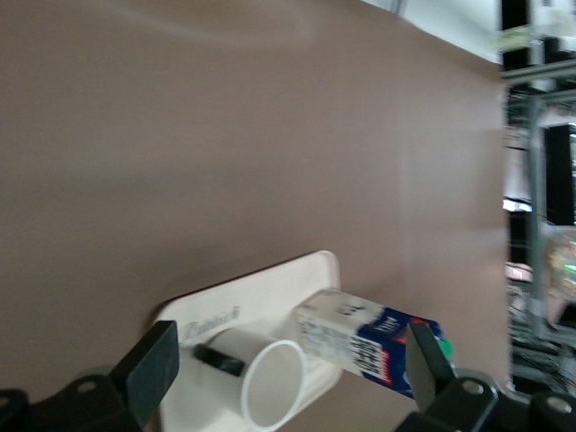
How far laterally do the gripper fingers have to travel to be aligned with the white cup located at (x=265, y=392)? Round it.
Probably 5 centimeters to the left.
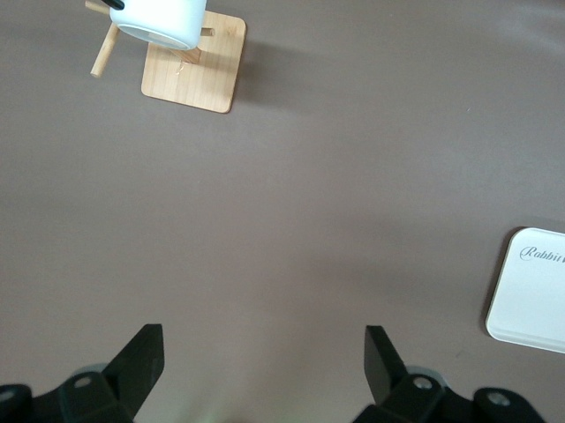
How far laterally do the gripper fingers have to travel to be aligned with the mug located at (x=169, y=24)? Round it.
Probably 10 centimeters to the left.
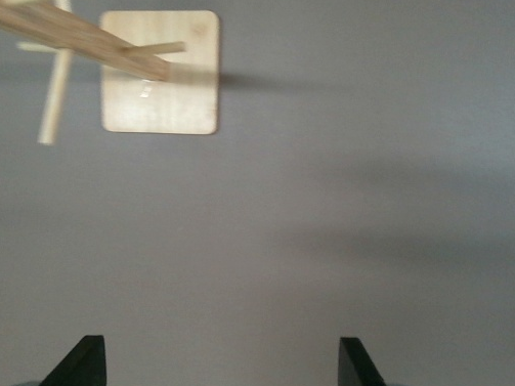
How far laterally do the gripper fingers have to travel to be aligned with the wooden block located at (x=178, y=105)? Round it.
Probably 9 centimeters to the left.
